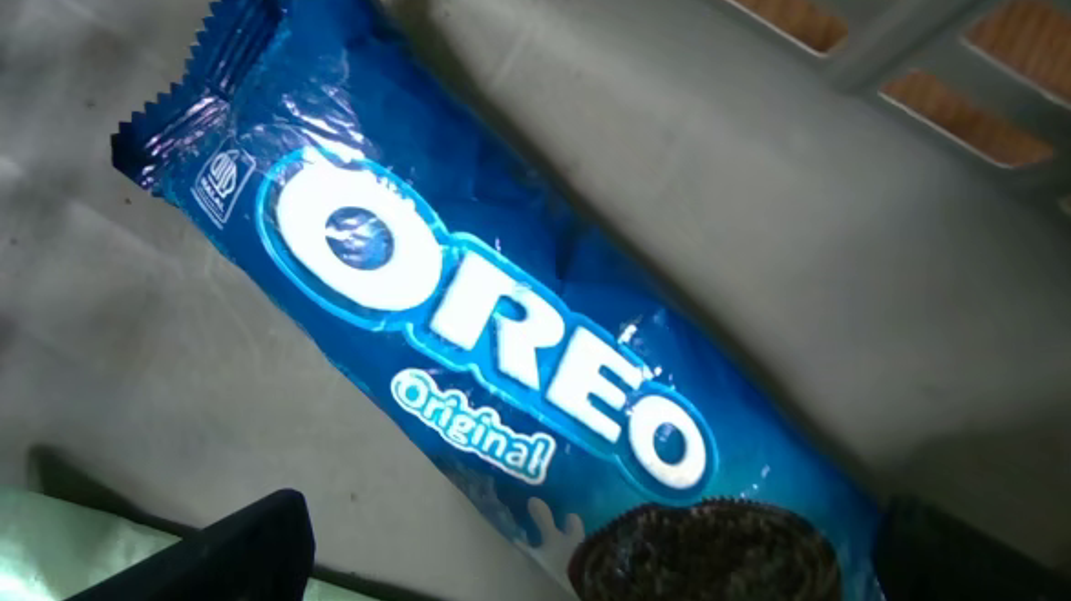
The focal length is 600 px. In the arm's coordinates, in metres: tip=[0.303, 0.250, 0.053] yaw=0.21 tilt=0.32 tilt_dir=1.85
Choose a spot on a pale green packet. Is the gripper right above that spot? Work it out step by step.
Pale green packet: pixel (70, 545)
Spot straight below the gripper: (585, 492)
Offset right in the image ≈ -0.107 m
Offset up in the image ≈ -0.019 m
Image right, in the arm's axes = (cos(yaw), sin(yaw)) = (cos(0.21), sin(0.21)) = (0.978, 0.208)
Image up, in the arm's axes = (-sin(yaw), cos(yaw)) = (-0.208, 0.978)
Move = offset right · image right + offset up · image up = -0.107 · (0.978, 0.208) + (-0.019) · (-0.208, 0.978) = (-0.101, -0.041) m
New position = tip + move = (0.303, 0.250) + (-0.101, -0.041) = (0.202, 0.209) m
Distance to move = √((-0.101)² + (-0.041)²) = 0.109 m
Lined up (within 0.02 m)? 0.109 ≥ 0.02, so no
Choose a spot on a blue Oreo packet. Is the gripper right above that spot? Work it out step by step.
Blue Oreo packet: pixel (498, 326)
Spot straight below the gripper: (585, 492)
Offset right in the image ≈ -0.015 m
Offset up in the image ≈ 0.031 m
Image right, in the arm's axes = (cos(yaw), sin(yaw)) = (cos(0.21), sin(0.21)) = (0.978, 0.208)
Image up, in the arm's axes = (-sin(yaw), cos(yaw)) = (-0.208, 0.978)
Move = offset right · image right + offset up · image up = -0.015 · (0.978, 0.208) + 0.031 · (-0.208, 0.978) = (-0.021, 0.027) m
New position = tip + move = (0.303, 0.250) + (-0.021, 0.027) = (0.282, 0.277) m
Distance to move = √((-0.021)² + 0.027²) = 0.034 m
Lined up (within 0.02 m)? 0.034 ≥ 0.02, so no
